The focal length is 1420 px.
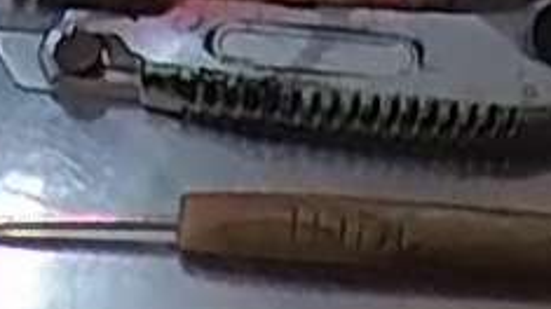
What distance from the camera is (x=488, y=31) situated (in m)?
0.370

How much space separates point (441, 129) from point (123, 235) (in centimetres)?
8.7

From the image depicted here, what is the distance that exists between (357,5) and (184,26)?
4.6cm

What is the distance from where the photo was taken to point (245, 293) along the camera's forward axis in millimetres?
344

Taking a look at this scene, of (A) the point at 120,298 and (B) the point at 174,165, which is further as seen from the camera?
(B) the point at 174,165

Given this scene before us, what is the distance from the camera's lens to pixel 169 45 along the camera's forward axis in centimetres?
36.0

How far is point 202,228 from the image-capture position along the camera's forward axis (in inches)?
13.39

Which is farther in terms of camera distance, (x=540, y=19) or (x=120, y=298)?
(x=540, y=19)

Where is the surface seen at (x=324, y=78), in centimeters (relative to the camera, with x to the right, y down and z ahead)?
(1.2, -1.9, 35.7)

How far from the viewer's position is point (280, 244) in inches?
13.40

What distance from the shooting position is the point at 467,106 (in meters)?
0.361

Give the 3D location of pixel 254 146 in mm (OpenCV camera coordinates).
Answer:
(-6, -2, 371)

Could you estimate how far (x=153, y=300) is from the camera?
340 millimetres

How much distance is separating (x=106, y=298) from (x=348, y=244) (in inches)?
2.33

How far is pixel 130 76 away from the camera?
36.3 centimetres

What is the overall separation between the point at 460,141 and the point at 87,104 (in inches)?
3.83

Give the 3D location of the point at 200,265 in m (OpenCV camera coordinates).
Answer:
(-0.018, 0.027, 0.344)

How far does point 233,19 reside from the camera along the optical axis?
364mm

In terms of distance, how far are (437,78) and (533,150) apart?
33mm

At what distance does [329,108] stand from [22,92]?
80 mm
